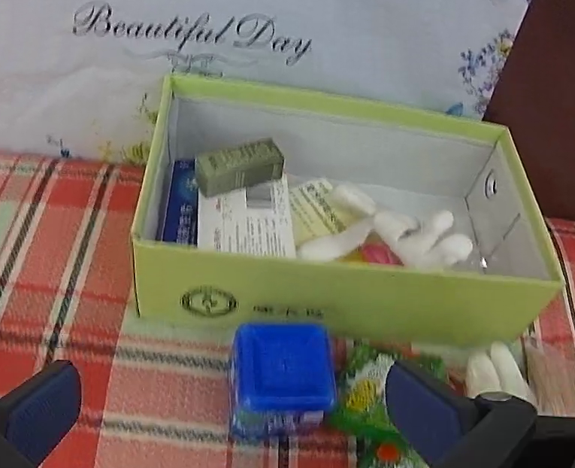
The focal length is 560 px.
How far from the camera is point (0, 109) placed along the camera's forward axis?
0.411m

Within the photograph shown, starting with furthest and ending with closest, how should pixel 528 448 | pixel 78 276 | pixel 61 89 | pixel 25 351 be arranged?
pixel 61 89, pixel 78 276, pixel 25 351, pixel 528 448

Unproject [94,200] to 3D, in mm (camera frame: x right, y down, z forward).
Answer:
(-151, -26, 420)

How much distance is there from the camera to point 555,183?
1.615ft

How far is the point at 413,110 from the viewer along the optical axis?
420mm

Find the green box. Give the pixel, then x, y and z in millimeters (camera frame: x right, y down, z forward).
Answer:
[345,301], at (36, 41, 343)

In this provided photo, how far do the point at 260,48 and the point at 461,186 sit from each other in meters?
0.218

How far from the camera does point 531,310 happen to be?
0.357m

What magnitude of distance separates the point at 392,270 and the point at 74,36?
0.897 ft

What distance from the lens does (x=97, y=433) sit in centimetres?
30.5

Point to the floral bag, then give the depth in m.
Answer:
(195,30), 0.371 m

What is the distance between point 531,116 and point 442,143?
84mm

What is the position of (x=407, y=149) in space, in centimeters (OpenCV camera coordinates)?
(9.9, -6.9, 44.9)

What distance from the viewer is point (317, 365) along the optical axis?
306 mm

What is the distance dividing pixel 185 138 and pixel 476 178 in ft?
0.826

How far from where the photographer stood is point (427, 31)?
0.377 metres

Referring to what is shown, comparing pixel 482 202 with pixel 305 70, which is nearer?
pixel 305 70

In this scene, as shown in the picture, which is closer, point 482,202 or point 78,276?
point 78,276

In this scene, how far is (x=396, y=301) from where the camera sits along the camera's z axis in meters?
0.342
